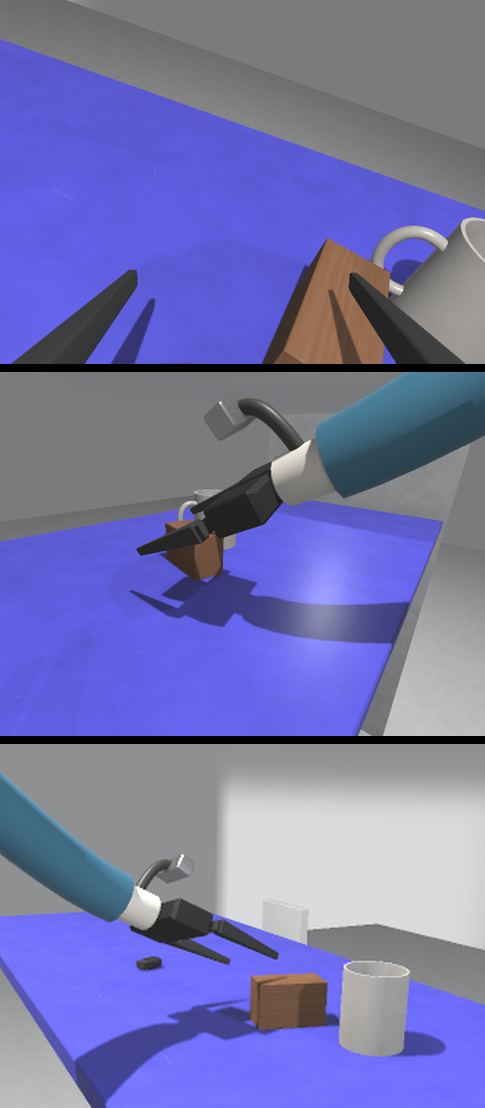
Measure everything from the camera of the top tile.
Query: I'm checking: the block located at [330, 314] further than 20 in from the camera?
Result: No.
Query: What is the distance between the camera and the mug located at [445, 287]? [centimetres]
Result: 21.6 cm.
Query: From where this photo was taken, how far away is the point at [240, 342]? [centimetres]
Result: 21.5 cm.
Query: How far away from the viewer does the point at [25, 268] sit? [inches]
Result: 8.4 in.
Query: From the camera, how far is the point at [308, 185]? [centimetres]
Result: 40.7 cm.
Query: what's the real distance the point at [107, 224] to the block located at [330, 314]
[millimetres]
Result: 190 mm.
